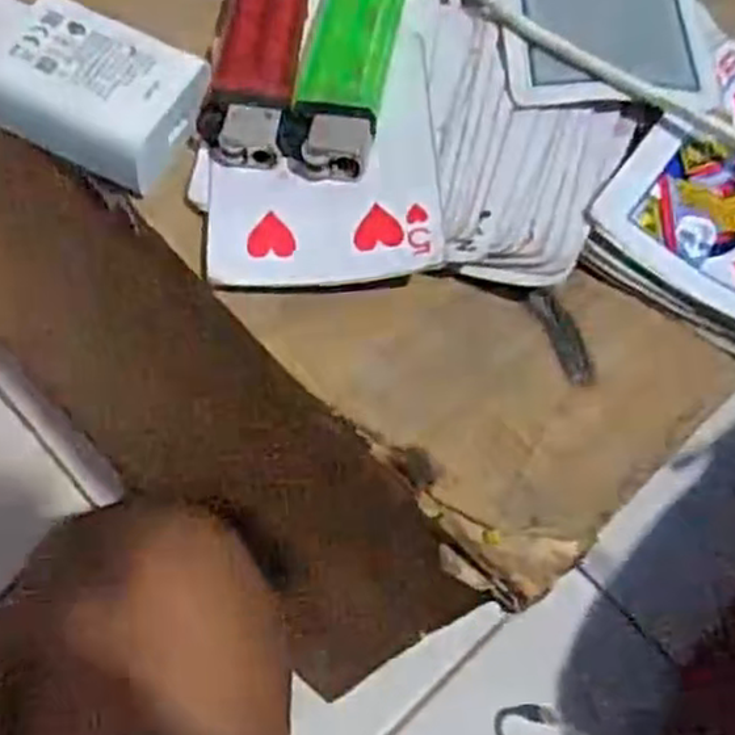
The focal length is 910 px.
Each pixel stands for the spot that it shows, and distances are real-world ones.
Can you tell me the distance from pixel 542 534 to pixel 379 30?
15.1cm

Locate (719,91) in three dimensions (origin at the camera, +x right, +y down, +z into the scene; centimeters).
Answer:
(10.2, -8.1, 27.8)

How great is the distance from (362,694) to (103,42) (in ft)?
1.31

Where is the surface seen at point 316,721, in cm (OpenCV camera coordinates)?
(-2.9, 19.7, 51.1)

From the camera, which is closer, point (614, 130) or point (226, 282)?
point (226, 282)

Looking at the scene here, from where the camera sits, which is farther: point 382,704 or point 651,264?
point 382,704

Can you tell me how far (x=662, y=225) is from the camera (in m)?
0.26

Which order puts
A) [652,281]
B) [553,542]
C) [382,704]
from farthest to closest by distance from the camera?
[382,704]
[652,281]
[553,542]

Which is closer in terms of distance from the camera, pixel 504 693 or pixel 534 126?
pixel 534 126

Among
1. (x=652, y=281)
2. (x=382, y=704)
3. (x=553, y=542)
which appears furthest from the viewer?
(x=382, y=704)

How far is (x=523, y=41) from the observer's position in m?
0.27

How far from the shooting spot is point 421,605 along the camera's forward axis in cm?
54.2

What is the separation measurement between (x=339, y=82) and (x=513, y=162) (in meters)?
0.05

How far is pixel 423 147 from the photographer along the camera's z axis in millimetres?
254

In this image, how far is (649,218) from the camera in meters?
0.26

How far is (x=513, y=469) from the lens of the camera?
0.762 ft

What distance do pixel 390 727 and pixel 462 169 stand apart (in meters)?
0.37

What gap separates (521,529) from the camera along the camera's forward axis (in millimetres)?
224

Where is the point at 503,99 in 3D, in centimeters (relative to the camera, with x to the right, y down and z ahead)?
(3.9, -7.8, 26.7)

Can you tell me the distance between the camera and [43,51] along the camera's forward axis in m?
0.23

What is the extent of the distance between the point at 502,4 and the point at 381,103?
0.170 feet

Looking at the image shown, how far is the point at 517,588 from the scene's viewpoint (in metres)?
0.22
